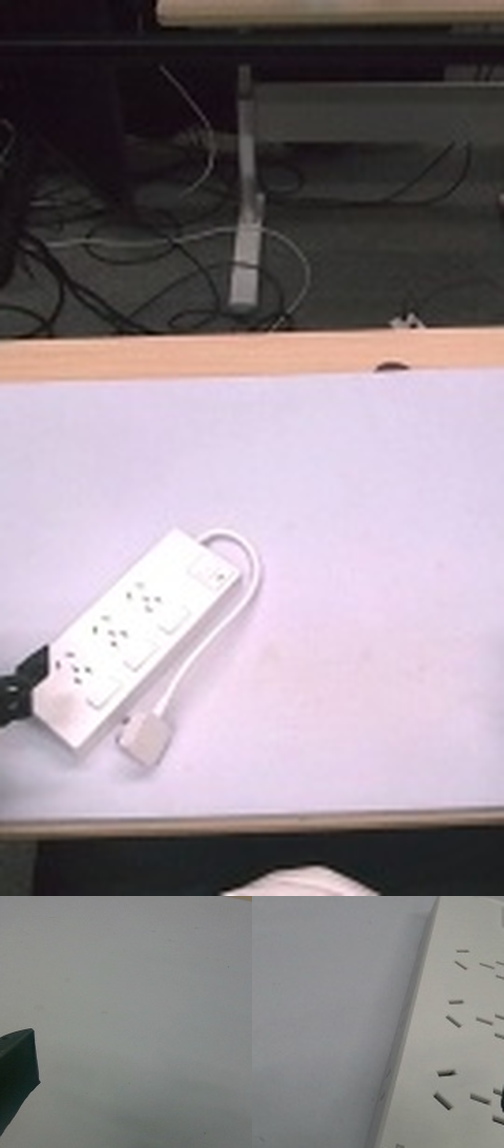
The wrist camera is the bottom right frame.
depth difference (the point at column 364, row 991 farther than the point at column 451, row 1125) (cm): 7
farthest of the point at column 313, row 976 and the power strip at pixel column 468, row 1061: point at column 313, row 976
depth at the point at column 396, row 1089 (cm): 13
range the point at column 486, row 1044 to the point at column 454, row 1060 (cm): 2
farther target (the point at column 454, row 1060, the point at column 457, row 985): point at column 457, row 985
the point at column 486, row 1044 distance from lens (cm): 16
